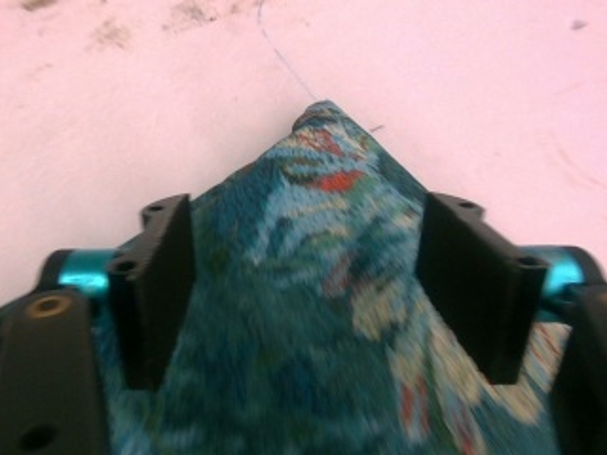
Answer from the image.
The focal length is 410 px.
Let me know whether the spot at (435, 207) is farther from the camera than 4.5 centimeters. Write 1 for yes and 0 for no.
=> 1
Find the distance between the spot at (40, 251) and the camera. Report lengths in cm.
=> 13.1 centimeters
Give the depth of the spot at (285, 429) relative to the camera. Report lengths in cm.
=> 9.0 centimeters
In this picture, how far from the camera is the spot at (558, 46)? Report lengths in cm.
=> 17.6 centimeters
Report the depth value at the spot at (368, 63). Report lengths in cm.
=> 16.9 centimeters
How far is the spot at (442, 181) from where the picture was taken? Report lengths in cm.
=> 14.8 centimeters
